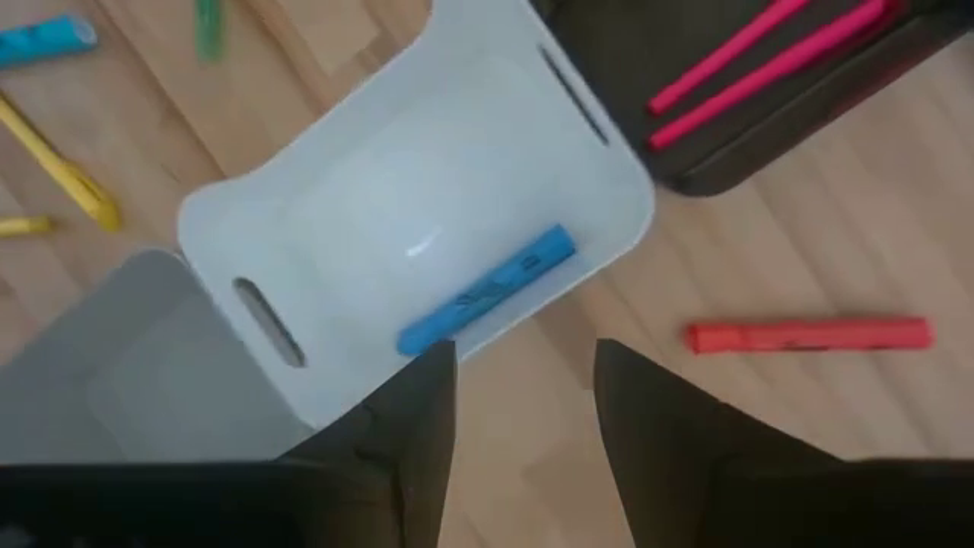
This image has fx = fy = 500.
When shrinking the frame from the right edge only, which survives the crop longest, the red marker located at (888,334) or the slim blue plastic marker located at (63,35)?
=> The slim blue plastic marker
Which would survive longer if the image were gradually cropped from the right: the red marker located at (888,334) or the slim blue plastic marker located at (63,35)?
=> The slim blue plastic marker
